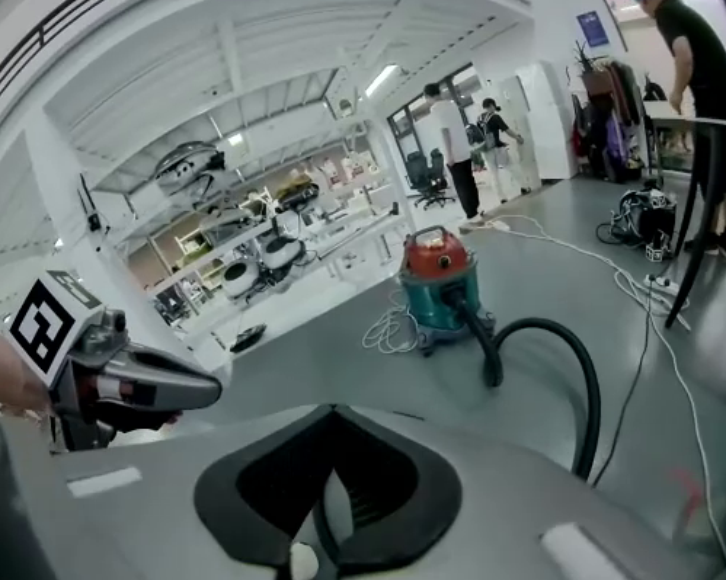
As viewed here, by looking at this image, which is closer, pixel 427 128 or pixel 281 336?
pixel 281 336

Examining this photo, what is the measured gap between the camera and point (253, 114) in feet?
4.366

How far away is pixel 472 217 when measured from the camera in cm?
278.9

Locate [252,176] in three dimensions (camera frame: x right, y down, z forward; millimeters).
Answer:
(-927, -990, 1627)

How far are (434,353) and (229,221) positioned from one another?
155.1cm

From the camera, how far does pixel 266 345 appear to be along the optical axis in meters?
1.438

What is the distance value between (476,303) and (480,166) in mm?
4896

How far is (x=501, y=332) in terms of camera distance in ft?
2.556

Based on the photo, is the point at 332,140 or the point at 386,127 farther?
the point at 386,127

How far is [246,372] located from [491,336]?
4.482ft

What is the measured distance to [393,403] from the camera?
2.547 ft

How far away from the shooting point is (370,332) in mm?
1194

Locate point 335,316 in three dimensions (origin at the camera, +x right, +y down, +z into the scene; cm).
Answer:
(-18.5, 17.8, 147.3)

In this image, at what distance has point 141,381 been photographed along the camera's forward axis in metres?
0.109

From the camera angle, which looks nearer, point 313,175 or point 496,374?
point 496,374

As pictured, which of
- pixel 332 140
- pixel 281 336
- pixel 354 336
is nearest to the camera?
pixel 354 336

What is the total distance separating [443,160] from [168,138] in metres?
4.686

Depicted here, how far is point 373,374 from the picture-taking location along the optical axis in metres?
0.934

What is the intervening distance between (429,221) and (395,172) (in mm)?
2420

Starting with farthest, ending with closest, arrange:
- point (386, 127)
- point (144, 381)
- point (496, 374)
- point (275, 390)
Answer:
point (386, 127)
point (275, 390)
point (496, 374)
point (144, 381)

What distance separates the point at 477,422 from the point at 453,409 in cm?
9.4

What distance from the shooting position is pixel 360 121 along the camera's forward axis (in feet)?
4.277

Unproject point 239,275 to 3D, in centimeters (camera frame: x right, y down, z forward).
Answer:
(-84.3, -10.3, 136.2)
